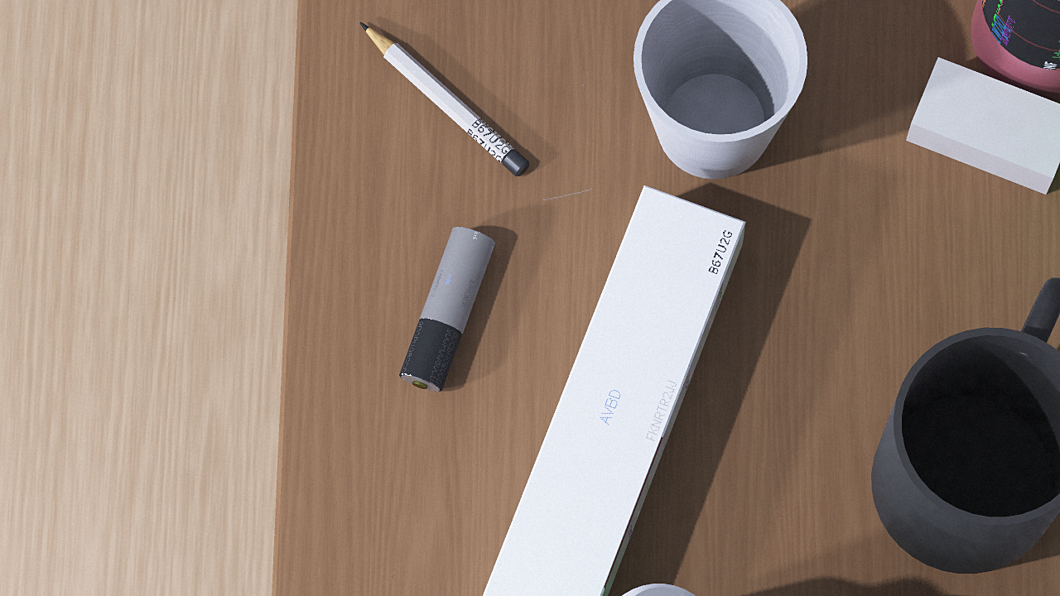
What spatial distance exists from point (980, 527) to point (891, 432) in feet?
0.16

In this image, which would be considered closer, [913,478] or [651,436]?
[913,478]

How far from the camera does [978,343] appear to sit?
1.19 m

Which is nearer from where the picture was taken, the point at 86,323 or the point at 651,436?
the point at 651,436

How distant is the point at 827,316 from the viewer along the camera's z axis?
50.60 inches

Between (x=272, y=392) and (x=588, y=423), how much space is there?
3.025ft

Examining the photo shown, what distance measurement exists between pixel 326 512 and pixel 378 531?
0.02 m

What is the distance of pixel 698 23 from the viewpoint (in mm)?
1264

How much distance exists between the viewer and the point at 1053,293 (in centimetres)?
119.6

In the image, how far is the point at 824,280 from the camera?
4.229 ft

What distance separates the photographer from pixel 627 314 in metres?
1.25

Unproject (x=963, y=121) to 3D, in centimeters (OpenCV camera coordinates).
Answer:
(17.4, -7.1, 128.1)

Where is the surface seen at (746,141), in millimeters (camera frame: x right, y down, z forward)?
(83, -60, 1226)

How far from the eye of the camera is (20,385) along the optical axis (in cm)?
214.6

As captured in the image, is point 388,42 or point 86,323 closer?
point 388,42

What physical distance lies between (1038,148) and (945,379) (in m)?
0.11

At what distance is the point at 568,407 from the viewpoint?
1.24 metres
